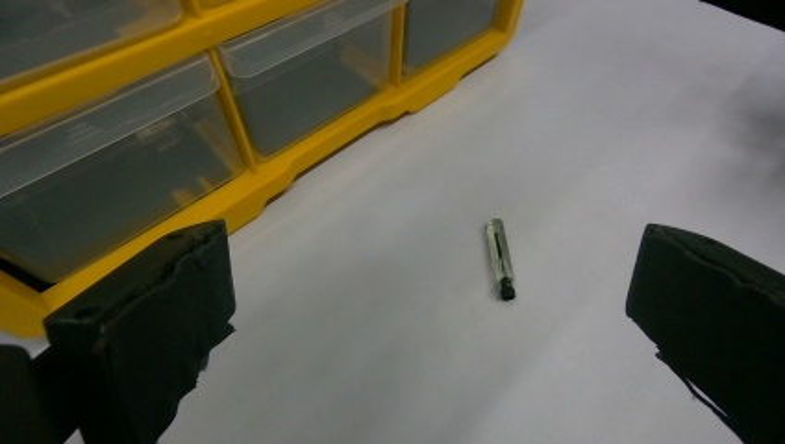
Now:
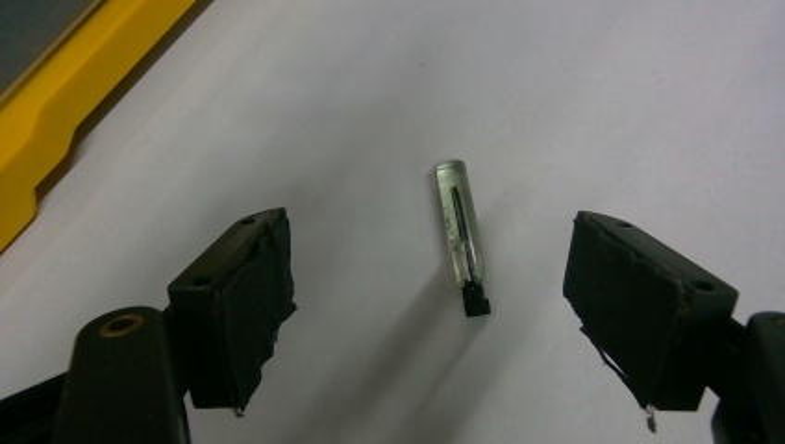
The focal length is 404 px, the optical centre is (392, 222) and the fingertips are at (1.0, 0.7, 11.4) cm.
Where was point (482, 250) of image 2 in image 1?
[511, 267]
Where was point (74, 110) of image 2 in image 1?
[301, 164]
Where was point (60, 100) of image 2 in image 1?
[302, 157]
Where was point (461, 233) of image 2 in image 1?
[499, 255]
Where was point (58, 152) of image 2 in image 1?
[287, 182]
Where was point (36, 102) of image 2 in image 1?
[292, 155]
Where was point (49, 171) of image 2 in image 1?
[277, 192]
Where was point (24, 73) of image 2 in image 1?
[292, 142]
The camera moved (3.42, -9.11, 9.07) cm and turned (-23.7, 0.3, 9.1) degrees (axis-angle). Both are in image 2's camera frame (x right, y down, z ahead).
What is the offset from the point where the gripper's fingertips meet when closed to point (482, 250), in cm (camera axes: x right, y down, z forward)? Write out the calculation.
In image 1: (511, 267)
Lens distortion: small
With the camera's turn undone = (511, 267) rotated by (23.7, -0.3, -9.1) degrees = (507, 76)
Parallax in y = 76 - 250 = -174 px
Pixels from centre = 76 - 222 = -146 px
Depth = (focal length × move down - pixels from centre × move ahead) / parallax = (404 × (-9.11) - (-146) × 9.07) / (-174) = (-3680.44 - (-1324.22)) / (-174) = -2356.22 / (-174) = 13.5 cm
Right of the camera = (x - centre x) × depth / focal length = (482 - 392) × 13.5 / 404 = 3.0 cm
Down from the camera = (y - centre y) × depth / focal length = (250 - 222) × 13.5 / 404 = 0.9 cm
Offset = (right, down, depth) - fingertips = (3.0, 0.9, 13.5) - (1.0, 0.7, 11.4) = (2.0, 0.2, 2.1) cm
If I closed now, would that point be between the fingertips? no
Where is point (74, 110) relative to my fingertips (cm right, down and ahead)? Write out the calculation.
In image 1: (301, 164)
Lens distortion: small
With the camera's turn undone = (301, 164) rotated by (23.7, -0.3, -9.1) degrees = (260, -9)
Parallax in x = 260 - 74 = 186 px
Pixels from centre = 260 - 392 = -132 px
Depth = (focal length × move right - pixels from centre × move ahead) / parallax = (404 × 3.42 - (-132) × 9.07) / 186 = (1381.68 - (-1197.24)) / 186 = 2578.92 / 186 = 13.9 cm
Right of the camera ≈ -11.1 cm
Down from the camera ≈ -3.9 cm
Offset = (right, down, depth) - fingertips = (-11.1, -3.9, 13.9) - (1.0, 0.7, 11.4) = (-12.1, -4.6, 2.5) cm
If I closed now, would that point be between the fingertips? no
